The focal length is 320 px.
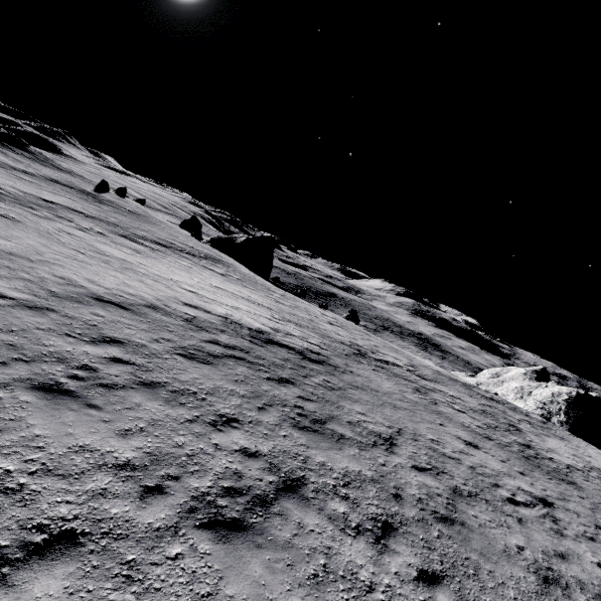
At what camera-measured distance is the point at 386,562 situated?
5788mm

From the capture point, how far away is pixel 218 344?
480 inches

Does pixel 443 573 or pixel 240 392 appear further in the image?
pixel 240 392

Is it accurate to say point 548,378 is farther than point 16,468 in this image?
Yes

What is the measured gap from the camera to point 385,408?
13.6m

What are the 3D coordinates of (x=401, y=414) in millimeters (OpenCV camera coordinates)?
(4433, 5005, 13776)

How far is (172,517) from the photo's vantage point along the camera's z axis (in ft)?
15.9

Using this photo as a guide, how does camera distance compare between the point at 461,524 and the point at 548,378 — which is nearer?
the point at 461,524

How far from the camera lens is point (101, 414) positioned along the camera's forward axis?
6.21 m

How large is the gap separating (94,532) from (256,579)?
2.28m

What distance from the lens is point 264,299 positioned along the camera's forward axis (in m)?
25.0

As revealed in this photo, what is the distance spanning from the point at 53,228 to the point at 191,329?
11.4m

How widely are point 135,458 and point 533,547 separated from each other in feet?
33.8

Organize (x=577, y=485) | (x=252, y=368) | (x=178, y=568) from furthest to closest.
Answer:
(x=577, y=485)
(x=252, y=368)
(x=178, y=568)

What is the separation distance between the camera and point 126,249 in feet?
66.9

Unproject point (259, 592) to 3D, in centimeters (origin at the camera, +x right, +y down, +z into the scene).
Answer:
(-55, 401, 437)

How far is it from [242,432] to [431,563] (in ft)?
15.4

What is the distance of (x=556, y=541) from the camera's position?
30.2 feet

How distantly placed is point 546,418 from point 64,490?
40611mm

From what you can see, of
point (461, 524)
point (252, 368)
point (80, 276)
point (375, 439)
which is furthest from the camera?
point (80, 276)

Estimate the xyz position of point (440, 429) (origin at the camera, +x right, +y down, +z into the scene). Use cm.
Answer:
(631, 583, 1416)

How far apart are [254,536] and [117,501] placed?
217 cm

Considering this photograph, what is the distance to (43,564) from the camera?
3.66 meters
